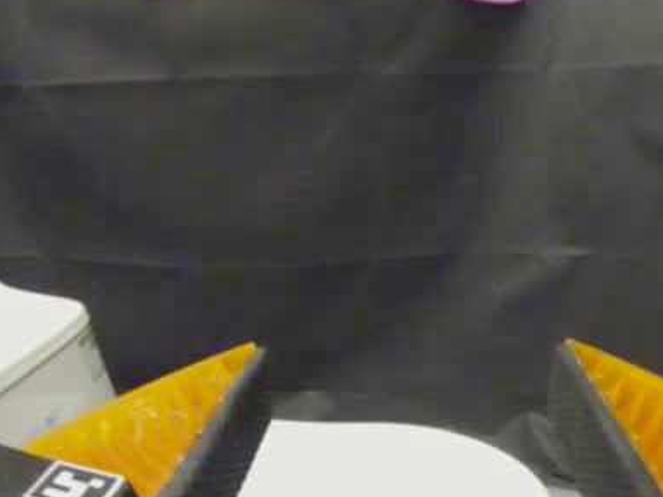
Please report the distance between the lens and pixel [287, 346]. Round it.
roughly 118 cm
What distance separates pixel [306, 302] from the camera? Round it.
roughly 114 cm
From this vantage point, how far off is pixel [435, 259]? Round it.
roughly 110 cm
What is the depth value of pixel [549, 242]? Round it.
roughly 105 cm
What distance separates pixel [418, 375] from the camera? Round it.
roughly 120 cm
